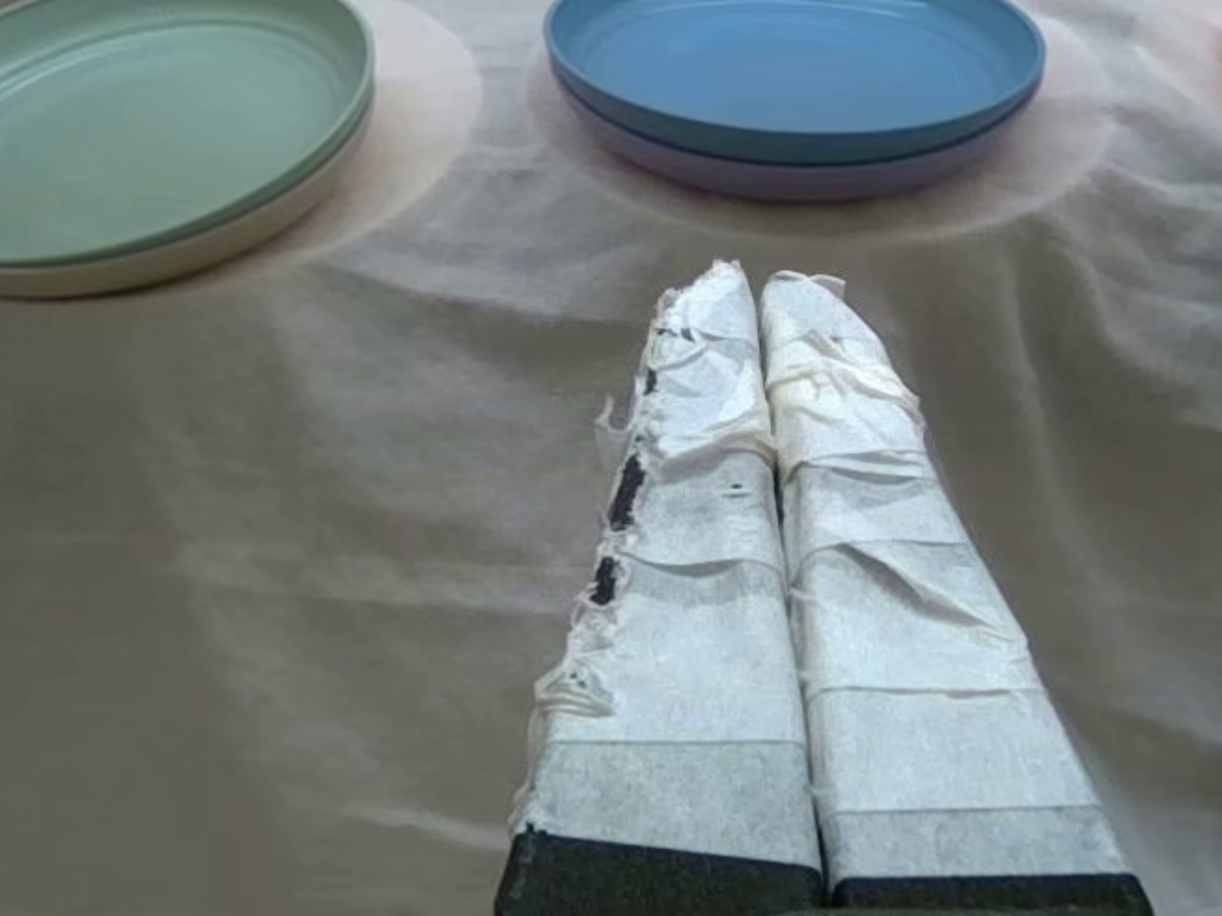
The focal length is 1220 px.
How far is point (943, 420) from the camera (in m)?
0.436
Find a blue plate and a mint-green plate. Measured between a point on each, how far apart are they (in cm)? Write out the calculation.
Blue plate: pixel (806, 58), depth: about 50.6 cm
Mint-green plate: pixel (152, 96), depth: about 48.4 cm
Difference across the image: about 26.5 cm
Depth difference = 50.6 - 48.4 = 2.2 cm
Distance = sqrt(difference across the image^2 + depth difference^2) = sqrt(26.5^2 + 2.2^2) = 26.6 cm
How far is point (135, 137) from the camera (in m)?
0.464
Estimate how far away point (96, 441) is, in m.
0.410
